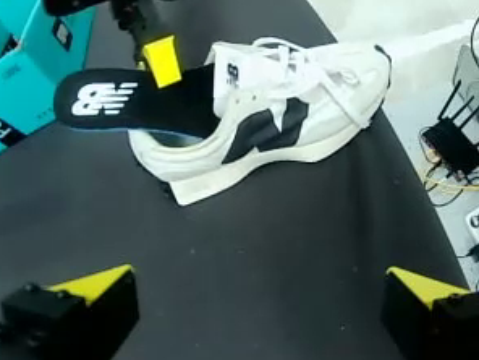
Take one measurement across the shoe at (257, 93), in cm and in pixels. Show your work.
Real span ~ 12.6 cm
Edges: (241, 46), (280, 161)
Span in the image = sqrt((280 - 241)**2 + (161 - 46)**2) = 121 px
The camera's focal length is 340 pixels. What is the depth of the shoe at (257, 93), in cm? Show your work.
Depth = focal length * real span / span in the image = 340 * 12.6 / 121 = 35.4 cm
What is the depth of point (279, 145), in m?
0.35
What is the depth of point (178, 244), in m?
0.36
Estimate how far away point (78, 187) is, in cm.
43.3
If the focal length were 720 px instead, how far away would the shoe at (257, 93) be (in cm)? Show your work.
Depth = focal length * real span / span in the image = 720 * 12.6 / 121 = 75.0 cm
